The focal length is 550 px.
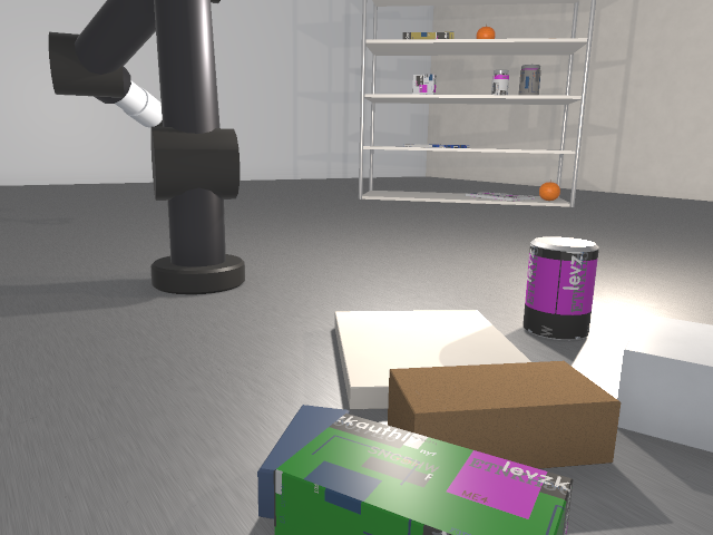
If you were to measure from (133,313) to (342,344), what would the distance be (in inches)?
12.08

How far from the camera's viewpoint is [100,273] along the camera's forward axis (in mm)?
900

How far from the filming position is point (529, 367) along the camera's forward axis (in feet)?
1.419

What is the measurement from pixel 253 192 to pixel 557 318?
1941 mm

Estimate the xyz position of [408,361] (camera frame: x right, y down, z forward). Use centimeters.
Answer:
(4.8, 8.7, 50.9)

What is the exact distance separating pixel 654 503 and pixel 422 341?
0.843 feet

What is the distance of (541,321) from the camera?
62.9 cm

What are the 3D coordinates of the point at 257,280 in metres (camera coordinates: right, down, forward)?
(-0.156, 0.020, 0.878)

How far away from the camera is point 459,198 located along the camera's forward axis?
2174 millimetres

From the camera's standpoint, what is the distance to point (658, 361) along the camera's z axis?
0.413 metres

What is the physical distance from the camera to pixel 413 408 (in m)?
0.361

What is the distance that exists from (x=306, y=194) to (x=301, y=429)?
2.039 meters

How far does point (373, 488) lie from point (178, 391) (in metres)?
0.295

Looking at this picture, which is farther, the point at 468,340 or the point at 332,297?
the point at 332,297

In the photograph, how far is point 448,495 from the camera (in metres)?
0.235

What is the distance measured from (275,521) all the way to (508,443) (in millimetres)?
180

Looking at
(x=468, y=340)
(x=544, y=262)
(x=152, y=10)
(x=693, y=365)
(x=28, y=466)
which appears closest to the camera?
(x=28, y=466)

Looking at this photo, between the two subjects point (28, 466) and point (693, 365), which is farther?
point (693, 365)

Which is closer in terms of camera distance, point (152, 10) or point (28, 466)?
point (28, 466)

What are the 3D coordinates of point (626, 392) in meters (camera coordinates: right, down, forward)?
(0.209, 0.097, 0.429)

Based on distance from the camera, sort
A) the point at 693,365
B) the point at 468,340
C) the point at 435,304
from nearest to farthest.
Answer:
the point at 693,365 → the point at 468,340 → the point at 435,304

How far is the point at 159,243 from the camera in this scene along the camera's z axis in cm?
117.1

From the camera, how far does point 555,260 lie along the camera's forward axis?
60.8cm
